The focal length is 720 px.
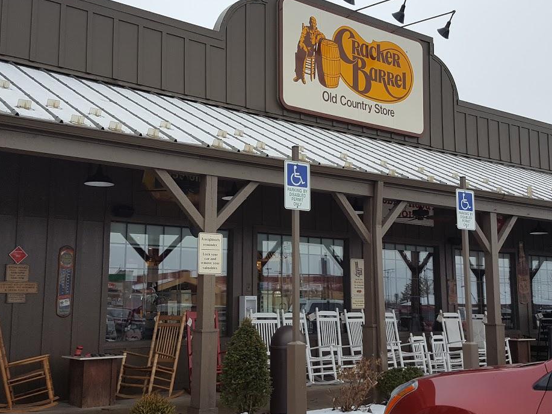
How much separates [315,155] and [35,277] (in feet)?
13.7

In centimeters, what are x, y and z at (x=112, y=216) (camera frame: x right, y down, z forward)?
(-240, 14, 1068)

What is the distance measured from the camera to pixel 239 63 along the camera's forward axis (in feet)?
40.4

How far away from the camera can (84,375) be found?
9355mm

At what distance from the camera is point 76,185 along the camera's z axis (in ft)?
34.1

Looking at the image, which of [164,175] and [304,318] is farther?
[304,318]

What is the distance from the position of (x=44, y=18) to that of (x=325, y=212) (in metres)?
5.88

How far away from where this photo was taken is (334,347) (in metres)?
12.4

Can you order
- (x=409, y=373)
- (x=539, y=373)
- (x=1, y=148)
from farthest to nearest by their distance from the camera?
(x=409, y=373) > (x=1, y=148) > (x=539, y=373)

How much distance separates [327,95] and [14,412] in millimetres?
7628

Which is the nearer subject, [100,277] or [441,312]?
[100,277]

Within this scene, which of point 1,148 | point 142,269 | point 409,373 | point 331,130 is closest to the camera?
point 1,148

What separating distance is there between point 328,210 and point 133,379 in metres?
4.82

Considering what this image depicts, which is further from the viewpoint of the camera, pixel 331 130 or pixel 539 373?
pixel 331 130

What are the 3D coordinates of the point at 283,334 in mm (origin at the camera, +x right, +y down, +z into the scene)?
(92, 1576, 8933)

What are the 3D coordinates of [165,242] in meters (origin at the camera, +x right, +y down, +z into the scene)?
(-1.72, 0.56, 11.37)

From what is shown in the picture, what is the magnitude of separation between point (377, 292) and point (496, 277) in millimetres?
2683

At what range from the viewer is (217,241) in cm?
837

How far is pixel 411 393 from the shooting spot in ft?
12.9

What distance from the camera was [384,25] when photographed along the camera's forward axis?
14471 mm

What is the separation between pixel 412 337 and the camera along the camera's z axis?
12.7 m

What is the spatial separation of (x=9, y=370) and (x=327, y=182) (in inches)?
191

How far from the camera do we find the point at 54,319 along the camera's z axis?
10.00m
